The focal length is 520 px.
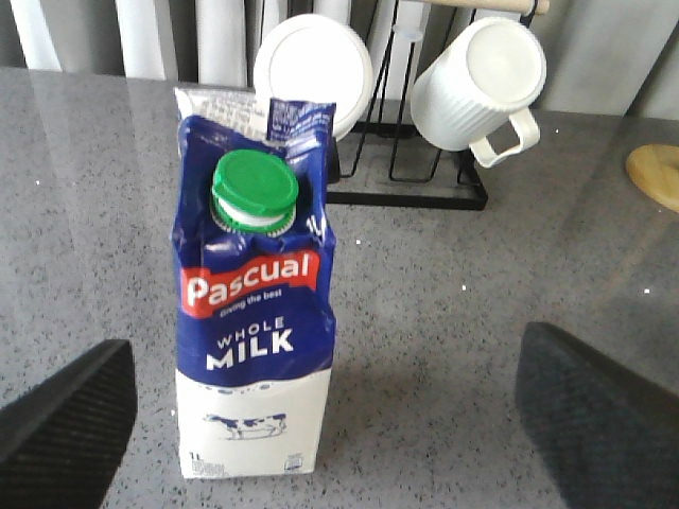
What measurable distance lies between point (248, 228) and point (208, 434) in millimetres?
119

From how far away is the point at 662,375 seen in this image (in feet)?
1.275

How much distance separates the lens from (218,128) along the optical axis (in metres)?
0.199

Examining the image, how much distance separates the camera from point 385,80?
507mm

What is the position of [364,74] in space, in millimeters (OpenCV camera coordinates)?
(18, -112, 374)

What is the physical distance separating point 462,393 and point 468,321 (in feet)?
0.210

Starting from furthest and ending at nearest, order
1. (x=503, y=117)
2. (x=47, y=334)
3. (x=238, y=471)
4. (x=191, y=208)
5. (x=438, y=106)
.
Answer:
(x=438, y=106)
(x=503, y=117)
(x=47, y=334)
(x=238, y=471)
(x=191, y=208)

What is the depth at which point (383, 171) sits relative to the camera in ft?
1.727

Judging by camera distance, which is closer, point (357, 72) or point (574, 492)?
point (574, 492)

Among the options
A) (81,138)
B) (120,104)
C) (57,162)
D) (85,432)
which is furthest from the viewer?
(120,104)

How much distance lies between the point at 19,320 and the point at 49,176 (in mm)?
158

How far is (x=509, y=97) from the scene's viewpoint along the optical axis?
394 mm

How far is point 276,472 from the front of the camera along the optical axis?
11.44 inches

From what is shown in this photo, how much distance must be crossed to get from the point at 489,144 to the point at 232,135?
0.325 meters

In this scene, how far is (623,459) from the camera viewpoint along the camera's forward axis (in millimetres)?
70

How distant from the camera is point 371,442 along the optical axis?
0.319 m

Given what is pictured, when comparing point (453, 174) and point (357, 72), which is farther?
point (453, 174)

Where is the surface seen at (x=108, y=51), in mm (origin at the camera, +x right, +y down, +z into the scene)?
(-265, -206, 602)

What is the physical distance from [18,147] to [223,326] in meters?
0.399

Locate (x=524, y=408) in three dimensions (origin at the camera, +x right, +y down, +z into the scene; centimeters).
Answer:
(3.3, 3.2, 9.3)

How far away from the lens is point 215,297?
186 millimetres

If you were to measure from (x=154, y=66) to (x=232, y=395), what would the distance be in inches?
18.84

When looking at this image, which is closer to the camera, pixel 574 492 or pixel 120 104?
pixel 574 492
